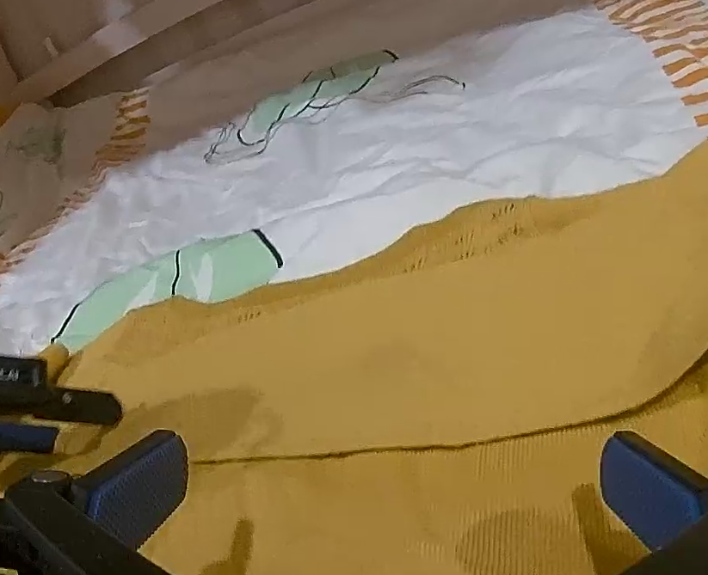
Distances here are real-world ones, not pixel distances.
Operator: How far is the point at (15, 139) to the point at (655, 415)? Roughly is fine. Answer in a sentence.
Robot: The 3D distance between the point at (15, 139) and the point at (655, 415) comes to 47 in.
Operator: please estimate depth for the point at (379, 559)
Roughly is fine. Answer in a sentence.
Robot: The distance between the lens and the point at (379, 559) is 6 in.
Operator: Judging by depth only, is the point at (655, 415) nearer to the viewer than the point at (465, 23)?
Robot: yes
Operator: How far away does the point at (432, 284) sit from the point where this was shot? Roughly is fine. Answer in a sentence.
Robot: The z-distance from the camera to the point at (432, 284) is 11 in.
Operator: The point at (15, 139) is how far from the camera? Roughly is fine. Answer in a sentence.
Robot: Along the camera's viewing axis, the point at (15, 139) is 42 in out.
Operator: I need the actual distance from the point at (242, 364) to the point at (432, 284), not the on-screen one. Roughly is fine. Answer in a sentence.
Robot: Between the point at (242, 364) and the point at (432, 284), the distance is 4 in.
